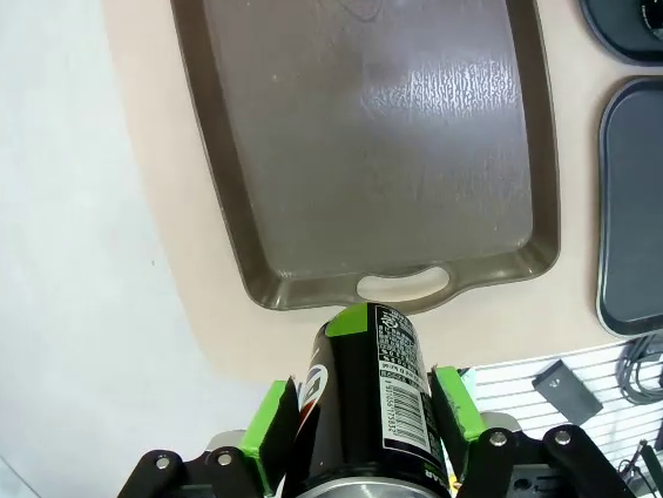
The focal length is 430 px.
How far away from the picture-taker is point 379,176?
35.8 centimetres

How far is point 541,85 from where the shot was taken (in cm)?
29.8

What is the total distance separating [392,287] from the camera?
391 mm

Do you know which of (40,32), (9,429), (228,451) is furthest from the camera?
(9,429)

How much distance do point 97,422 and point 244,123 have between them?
113.1 centimetres

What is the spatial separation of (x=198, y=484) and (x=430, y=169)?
309mm

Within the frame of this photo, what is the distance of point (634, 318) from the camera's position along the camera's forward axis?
375 mm

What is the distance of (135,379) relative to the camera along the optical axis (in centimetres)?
87.3

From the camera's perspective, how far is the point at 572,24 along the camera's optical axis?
0.934ft

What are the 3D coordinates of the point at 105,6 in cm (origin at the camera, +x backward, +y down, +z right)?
(-32.8, -23.9, -22.3)

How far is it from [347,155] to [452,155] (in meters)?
0.088

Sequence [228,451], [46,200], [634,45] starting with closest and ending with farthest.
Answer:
[228,451]
[634,45]
[46,200]

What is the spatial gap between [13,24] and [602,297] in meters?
0.741

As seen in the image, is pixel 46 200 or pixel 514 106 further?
pixel 46 200

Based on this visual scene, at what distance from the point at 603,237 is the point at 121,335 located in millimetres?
824

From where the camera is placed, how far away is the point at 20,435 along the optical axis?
1.471 m

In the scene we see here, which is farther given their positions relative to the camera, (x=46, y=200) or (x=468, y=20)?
(x=46, y=200)

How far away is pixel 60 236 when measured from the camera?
22.93 inches

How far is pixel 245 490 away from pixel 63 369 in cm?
110.2

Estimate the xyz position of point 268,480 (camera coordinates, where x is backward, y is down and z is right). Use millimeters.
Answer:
(-104, 63, -18)

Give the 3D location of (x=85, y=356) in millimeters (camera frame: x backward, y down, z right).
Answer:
(-854, 244, -575)

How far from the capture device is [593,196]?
33.8 centimetres

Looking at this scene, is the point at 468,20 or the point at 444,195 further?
the point at 444,195
